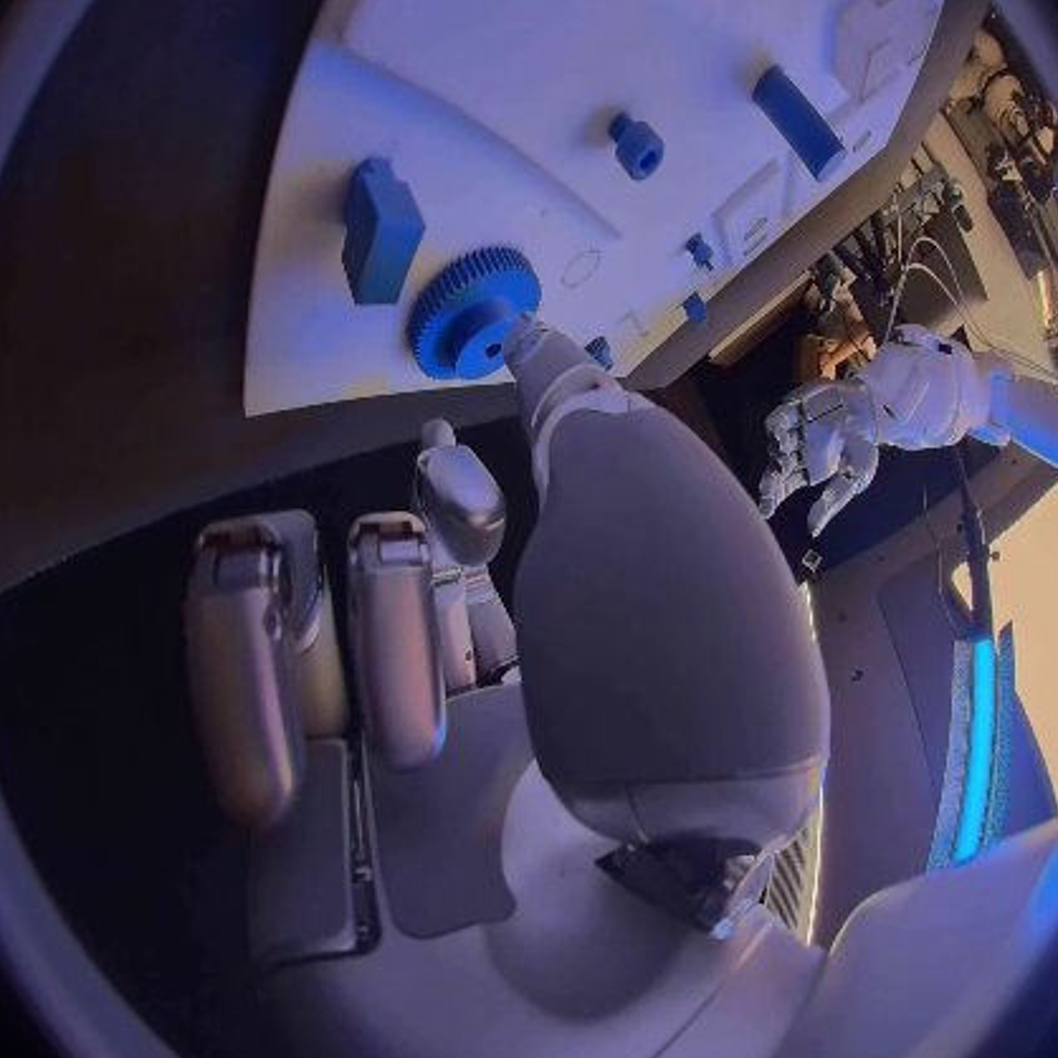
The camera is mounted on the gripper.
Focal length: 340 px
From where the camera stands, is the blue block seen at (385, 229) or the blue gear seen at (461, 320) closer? the blue block
